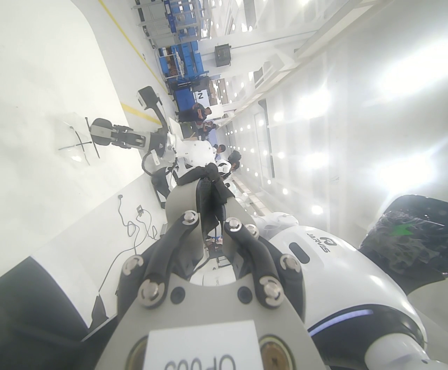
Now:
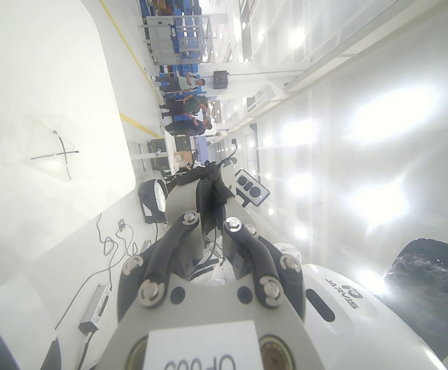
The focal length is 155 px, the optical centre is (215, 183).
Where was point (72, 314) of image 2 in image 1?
[110, 283]
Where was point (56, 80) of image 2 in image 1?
[65, 82]
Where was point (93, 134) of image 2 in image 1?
hidden
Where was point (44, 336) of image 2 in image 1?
[91, 293]
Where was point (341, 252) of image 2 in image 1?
[359, 227]
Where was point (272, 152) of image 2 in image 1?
[284, 129]
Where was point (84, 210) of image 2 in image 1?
[103, 190]
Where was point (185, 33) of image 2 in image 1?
[181, 7]
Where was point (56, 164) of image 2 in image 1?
[76, 153]
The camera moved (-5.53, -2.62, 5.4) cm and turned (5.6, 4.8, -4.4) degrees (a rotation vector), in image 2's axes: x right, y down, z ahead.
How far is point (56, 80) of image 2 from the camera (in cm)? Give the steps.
Same point in image 1: (65, 82)
Lens distortion: small
With the camera's turn undone = (65, 82) rotated by (-5.6, -4.8, 4.4) degrees = (57, 83)
Shift in y = 83 - 80 = 3 px, too small to triangulate
Depth ≈ 33.2 cm
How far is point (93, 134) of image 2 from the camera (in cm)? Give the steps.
Same point in image 1: hidden, so can't triangulate
Depth ≈ 42.7 cm
